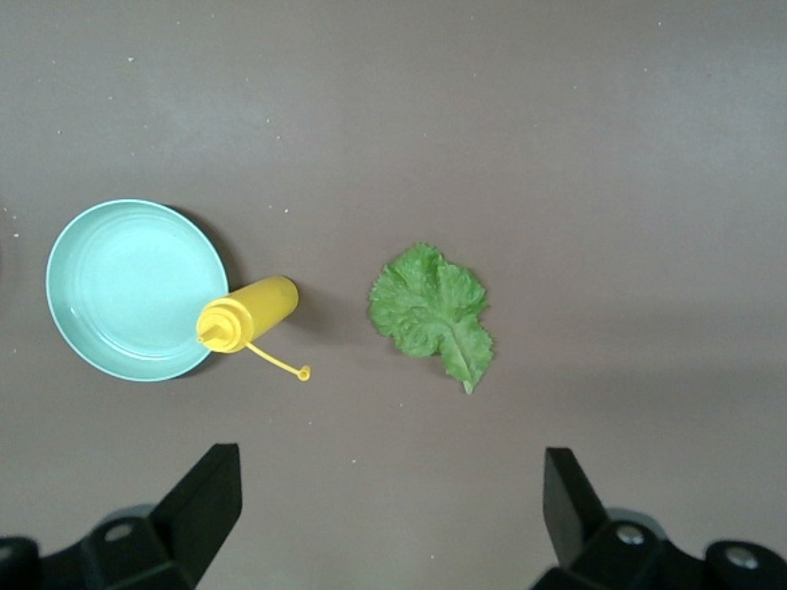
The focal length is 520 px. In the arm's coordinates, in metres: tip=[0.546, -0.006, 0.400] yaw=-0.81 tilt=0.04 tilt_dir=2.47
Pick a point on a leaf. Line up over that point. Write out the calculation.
Leaf: pixel (426, 301)
Spot straight below the gripper: (432, 282)
Error right in the image ≈ -0.007 m
Error up in the image ≈ -0.020 m
Image right, in the arm's axes = (cos(yaw), sin(yaw)) = (cos(-0.81), sin(-0.81)) = (0.689, -0.724)
Image up, in the arm's axes = (-sin(yaw), cos(yaw)) = (0.724, 0.689)
Move = error right × image right + error up × image up = -0.007 × (0.689, -0.724) + (-0.020) × (0.724, 0.689) = (-0.019, -0.009) m
Target = tip + move = (0.546, -0.006) + (-0.019, -0.009) = (0.527, -0.015) m
Distance to move = √((-0.019)² + (-0.009)²) = 0.021 m
Lined up to begin with (within 0.02 m)? 0.021 ≥ 0.02, so no
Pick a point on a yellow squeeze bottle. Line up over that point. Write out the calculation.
Yellow squeeze bottle: pixel (236, 319)
Spot straight below the gripper: (432, 282)
Error right in the image ≈ -0.154 m
Error up in the image ≈ -0.008 m
Image right, in the arm's axes = (cos(yaw), sin(yaw)) = (cos(-0.81), sin(-0.81)) = (0.689, -0.724)
Image up, in the arm's axes = (-sin(yaw), cos(yaw)) = (0.724, 0.689)
Move = error right × image right + error up × image up = -0.154 × (0.689, -0.724) + (-0.008) × (0.724, 0.689) = (-0.112, 0.106) m
Target = tip + move = (0.546, -0.006) + (-0.112, 0.106) = (0.434, 0.100) m
Distance to move = √((-0.112)² + 0.106²) = 0.154 m
Lined up to begin with (within 0.02 m)? 0.154 ≥ 0.02, so no
